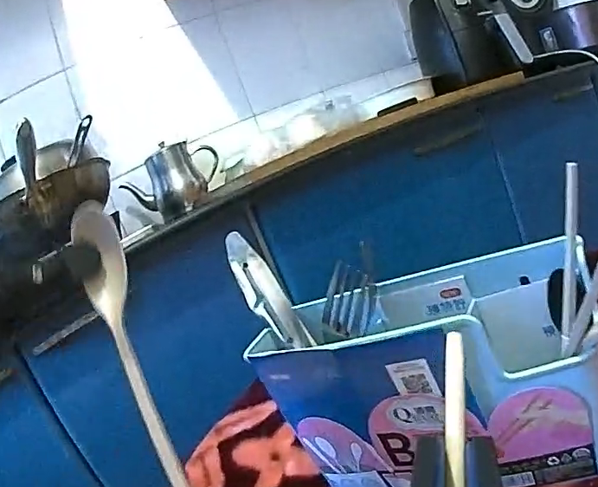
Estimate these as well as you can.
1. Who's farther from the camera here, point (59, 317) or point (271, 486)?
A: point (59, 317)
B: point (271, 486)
A
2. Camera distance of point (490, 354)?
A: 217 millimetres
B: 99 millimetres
A
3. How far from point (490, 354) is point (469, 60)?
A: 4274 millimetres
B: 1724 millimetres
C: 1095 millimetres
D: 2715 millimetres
C
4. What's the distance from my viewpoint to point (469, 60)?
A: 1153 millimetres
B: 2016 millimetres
A
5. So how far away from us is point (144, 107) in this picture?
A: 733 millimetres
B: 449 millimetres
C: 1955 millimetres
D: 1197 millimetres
D
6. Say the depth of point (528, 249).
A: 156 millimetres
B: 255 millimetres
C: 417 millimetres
B
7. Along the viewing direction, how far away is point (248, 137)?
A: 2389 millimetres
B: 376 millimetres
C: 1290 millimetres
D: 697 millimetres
C
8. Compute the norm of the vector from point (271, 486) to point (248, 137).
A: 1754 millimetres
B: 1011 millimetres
B
